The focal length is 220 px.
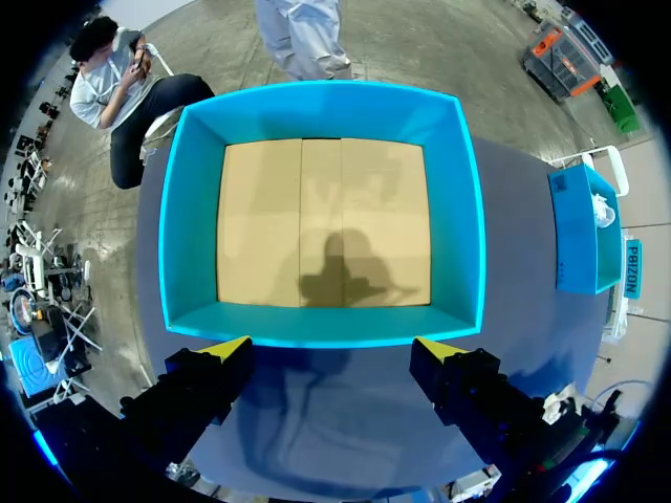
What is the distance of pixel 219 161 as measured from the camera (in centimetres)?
32.6

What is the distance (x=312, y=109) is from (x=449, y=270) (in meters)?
0.29

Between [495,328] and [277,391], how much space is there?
443 millimetres

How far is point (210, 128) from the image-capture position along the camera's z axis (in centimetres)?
26.9

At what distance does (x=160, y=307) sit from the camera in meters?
0.34

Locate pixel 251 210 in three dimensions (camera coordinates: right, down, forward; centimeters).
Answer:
(-13.4, -7.6, 33.8)

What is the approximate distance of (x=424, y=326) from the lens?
0.765 feet

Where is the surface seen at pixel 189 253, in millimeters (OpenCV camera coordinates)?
(-199, -5, 259)

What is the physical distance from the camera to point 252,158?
0.34 metres

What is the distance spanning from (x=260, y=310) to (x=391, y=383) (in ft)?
0.86

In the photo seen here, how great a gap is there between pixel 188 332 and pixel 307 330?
0.14 metres

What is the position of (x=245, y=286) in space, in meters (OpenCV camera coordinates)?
(-0.142, 0.048, 0.338)

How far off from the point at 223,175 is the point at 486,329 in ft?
1.88

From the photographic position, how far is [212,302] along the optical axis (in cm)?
31.8

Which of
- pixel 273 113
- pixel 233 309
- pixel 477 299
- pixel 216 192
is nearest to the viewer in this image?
pixel 477 299

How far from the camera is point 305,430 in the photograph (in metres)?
0.34

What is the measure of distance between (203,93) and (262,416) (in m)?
1.23

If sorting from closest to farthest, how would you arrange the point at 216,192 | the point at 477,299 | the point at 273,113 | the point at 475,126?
the point at 477,299
the point at 273,113
the point at 216,192
the point at 475,126

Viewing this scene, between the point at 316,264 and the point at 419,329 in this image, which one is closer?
the point at 419,329

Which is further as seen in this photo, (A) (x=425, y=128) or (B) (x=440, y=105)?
(A) (x=425, y=128)

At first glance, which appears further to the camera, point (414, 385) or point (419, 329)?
point (414, 385)

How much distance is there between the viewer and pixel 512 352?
34.6cm

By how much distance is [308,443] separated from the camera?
342 millimetres
